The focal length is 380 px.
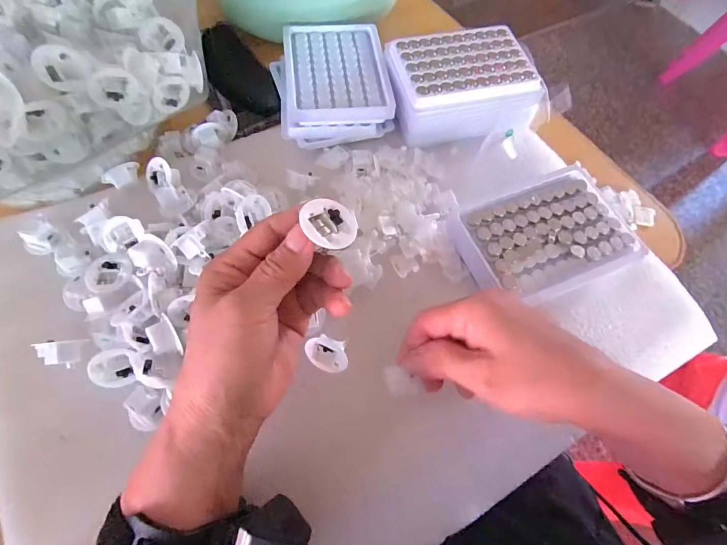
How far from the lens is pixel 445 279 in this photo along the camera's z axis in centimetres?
32.1

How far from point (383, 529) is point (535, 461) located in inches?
4.49

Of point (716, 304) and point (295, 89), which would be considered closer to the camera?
point (295, 89)

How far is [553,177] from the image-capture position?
0.337 meters

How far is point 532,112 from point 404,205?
15.5cm

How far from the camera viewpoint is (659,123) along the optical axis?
4.806 feet

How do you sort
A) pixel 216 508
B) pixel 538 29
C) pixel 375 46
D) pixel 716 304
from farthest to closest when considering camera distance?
pixel 538 29 → pixel 716 304 → pixel 375 46 → pixel 216 508

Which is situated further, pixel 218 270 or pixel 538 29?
pixel 538 29

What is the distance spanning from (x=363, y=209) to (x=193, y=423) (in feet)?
0.705

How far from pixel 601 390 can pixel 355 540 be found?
0.185m

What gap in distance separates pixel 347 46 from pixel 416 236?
0.221 m

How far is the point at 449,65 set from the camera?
1.162 ft

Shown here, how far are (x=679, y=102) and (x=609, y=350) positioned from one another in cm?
176.6

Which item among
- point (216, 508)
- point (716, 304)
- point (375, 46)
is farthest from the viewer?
point (716, 304)

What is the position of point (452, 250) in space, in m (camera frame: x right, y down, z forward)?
(0.076, -0.019, 0.328)

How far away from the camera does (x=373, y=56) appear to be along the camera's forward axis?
0.390 meters

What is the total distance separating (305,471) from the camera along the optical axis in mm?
272

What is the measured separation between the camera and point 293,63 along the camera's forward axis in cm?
37.6

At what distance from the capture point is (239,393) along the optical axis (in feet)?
0.654

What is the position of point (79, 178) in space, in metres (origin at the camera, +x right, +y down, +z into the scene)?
(-0.246, -0.081, 0.331)

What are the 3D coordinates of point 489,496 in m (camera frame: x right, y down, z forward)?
(0.085, 0.152, 0.260)

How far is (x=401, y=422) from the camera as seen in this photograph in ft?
0.930

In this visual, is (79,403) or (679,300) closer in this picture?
(79,403)
